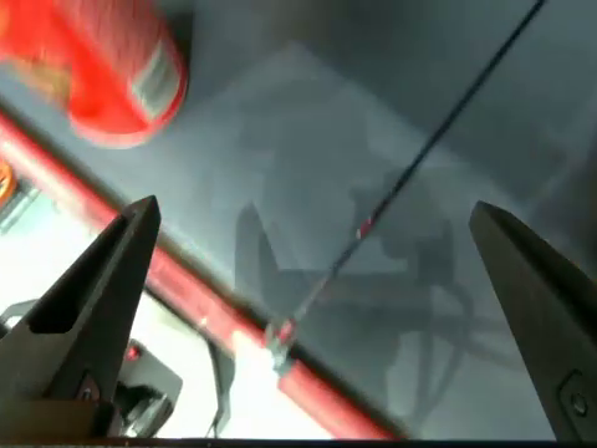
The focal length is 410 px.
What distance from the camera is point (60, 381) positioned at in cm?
6.7

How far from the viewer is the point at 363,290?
0.696 ft

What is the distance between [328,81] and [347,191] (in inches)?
2.66

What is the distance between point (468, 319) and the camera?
0.212m

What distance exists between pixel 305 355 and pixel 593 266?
0.535ft

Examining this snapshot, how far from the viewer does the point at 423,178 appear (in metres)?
0.228

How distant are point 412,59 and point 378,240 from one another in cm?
11.4

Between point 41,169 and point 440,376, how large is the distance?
0.240m

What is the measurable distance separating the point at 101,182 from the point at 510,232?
0.198 metres

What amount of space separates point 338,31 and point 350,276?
0.485 ft

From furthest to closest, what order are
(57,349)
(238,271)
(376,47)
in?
1. (376,47)
2. (238,271)
3. (57,349)

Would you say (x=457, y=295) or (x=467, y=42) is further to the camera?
(x=467, y=42)

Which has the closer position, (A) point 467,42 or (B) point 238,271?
(B) point 238,271

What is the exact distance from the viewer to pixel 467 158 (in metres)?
0.232

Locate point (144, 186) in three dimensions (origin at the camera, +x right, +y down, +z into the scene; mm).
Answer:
(-83, -20, 218)

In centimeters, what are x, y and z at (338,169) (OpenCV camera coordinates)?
(2.2, -3.0, 22.6)

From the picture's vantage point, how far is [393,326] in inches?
8.22

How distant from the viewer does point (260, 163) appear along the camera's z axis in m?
0.225

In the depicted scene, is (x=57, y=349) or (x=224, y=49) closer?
(x=57, y=349)

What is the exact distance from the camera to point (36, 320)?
0.250 feet

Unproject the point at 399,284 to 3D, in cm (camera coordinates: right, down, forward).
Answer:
(5.3, 3.2, 21.4)

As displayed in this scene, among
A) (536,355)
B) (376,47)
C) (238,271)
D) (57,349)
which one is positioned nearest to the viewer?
(57,349)

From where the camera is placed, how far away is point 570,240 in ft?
0.736
